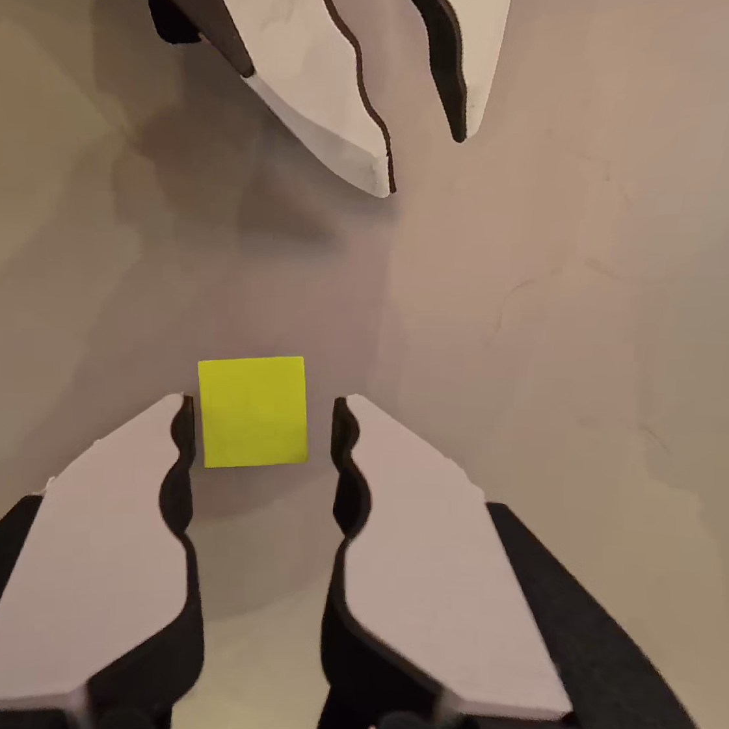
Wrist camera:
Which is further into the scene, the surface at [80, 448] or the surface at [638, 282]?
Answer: surface at [638, 282]
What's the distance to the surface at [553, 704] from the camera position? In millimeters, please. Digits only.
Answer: 62
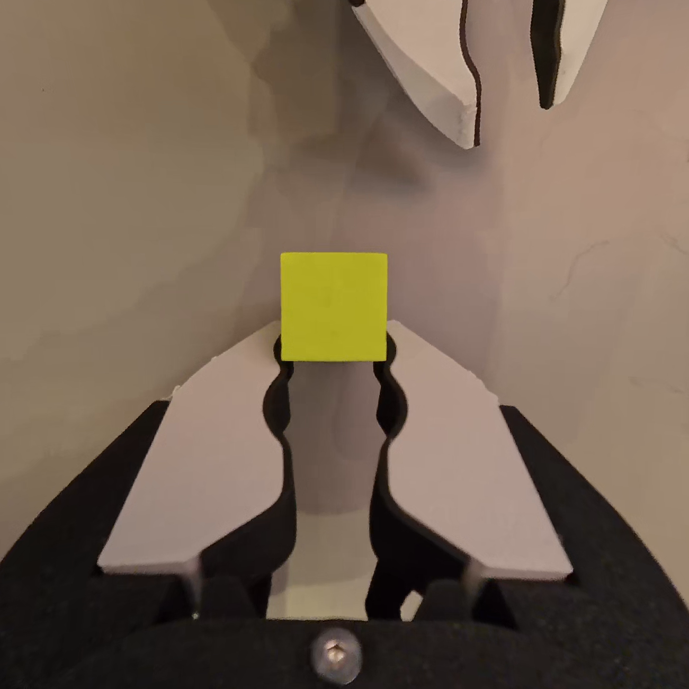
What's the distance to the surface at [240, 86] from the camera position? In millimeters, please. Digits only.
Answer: 171
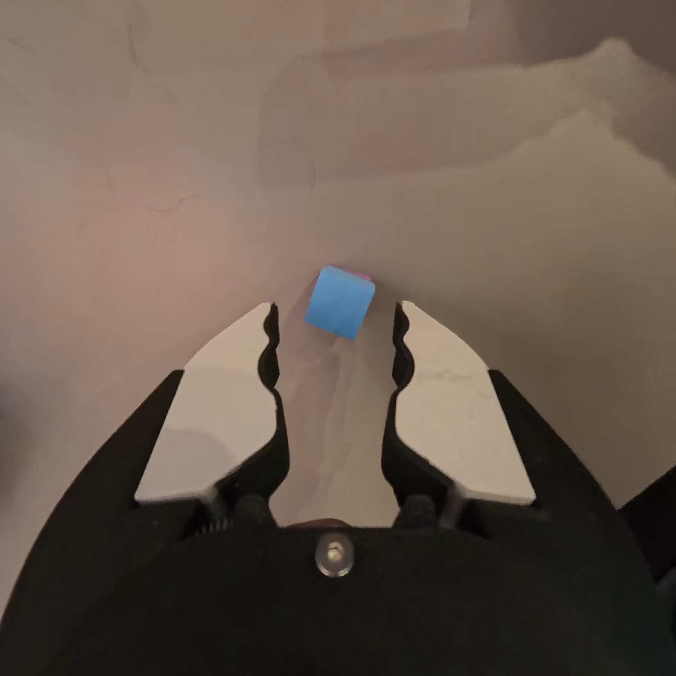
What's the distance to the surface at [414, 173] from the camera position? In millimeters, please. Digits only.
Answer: 169
